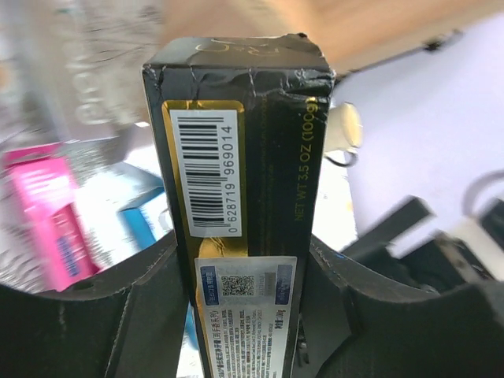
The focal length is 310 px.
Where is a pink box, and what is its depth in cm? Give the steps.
Position in the image: (44, 187)
Endpoints: (27, 224), (73, 207)
Size in the image = √((73 - 27)² + (224 - 207)²) = 49 px
Physical size ≈ 3.9 cm
Distance = focal length × physical size / size in the image = 310 × 3.9 / 49 = 24.7 cm
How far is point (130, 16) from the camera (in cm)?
34.4
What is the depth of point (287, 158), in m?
0.08
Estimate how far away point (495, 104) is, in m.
0.60
